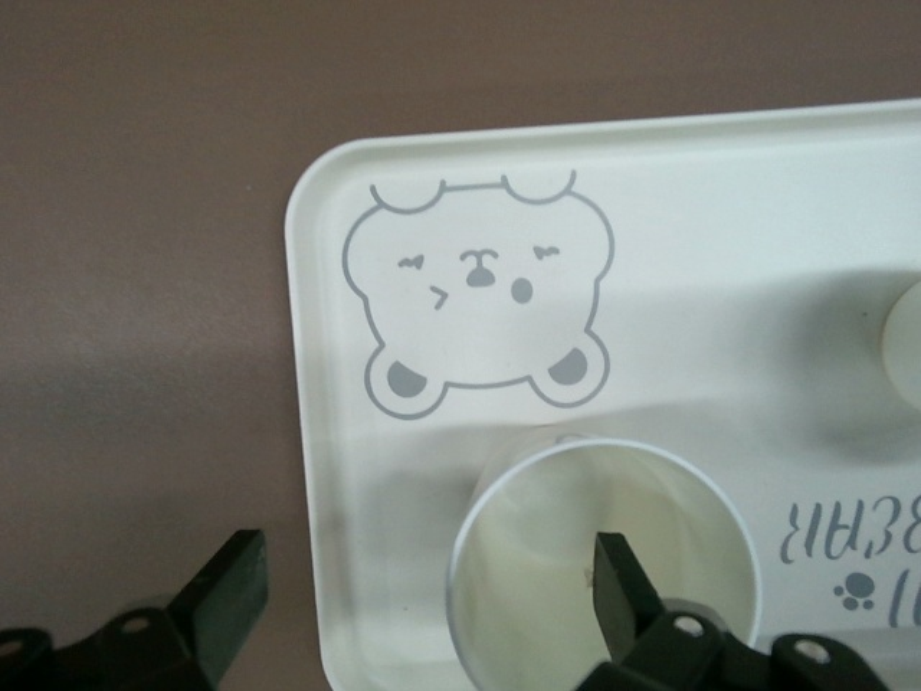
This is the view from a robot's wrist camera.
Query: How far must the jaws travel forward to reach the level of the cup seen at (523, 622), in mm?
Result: 23
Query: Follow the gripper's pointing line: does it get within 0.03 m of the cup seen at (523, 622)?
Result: No.
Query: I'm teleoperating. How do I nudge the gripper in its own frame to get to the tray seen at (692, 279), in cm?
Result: 9.8 right, 8.5 up and 5.7 forward
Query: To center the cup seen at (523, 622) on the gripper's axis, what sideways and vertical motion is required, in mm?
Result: 30 right and 33 down
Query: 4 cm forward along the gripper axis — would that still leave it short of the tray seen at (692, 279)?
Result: Yes.
